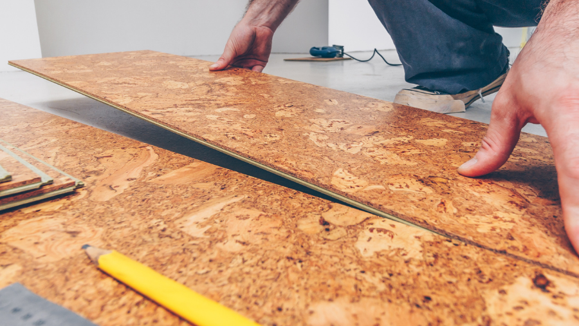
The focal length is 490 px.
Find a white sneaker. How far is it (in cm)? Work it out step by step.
Pixel: (444, 98)
Endpoints: (394, 102), (500, 87)
Apparent size = sqrt((500 - 394)**2 + (102 - 87)**2) = 107 px
True size ~ 19.0 cm
Distance from the camera = focal length * true size / apparent size = 490 * 19.0 / 107 = 87.0 cm
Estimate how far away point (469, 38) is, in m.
0.87
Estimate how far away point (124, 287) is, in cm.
35.8
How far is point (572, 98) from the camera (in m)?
0.40
